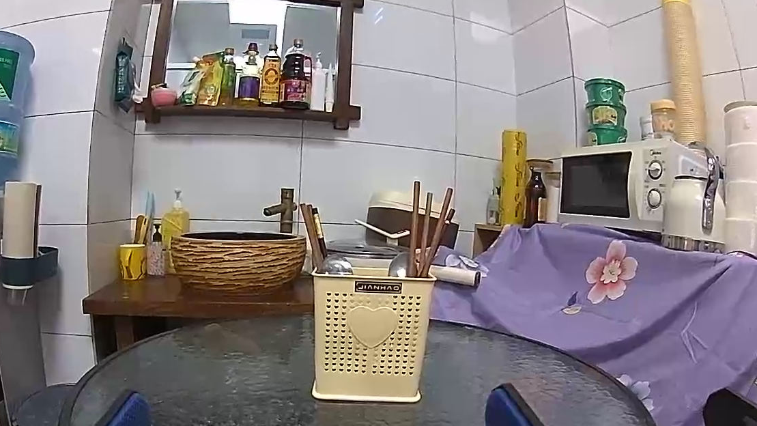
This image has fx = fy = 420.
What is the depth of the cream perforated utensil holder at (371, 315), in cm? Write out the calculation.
Physical span ≈ 13.1 cm
Edges: (315, 333), (426, 335)
Apparent span = √((426 - 315)² + (335 - 333)²) = 111 px
Depth = focal length × physical span / apparent span = 420 × 13.1 / 111 = 49.6 cm
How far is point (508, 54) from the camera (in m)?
1.50
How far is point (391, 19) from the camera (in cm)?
140.6
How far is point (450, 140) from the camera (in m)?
1.52
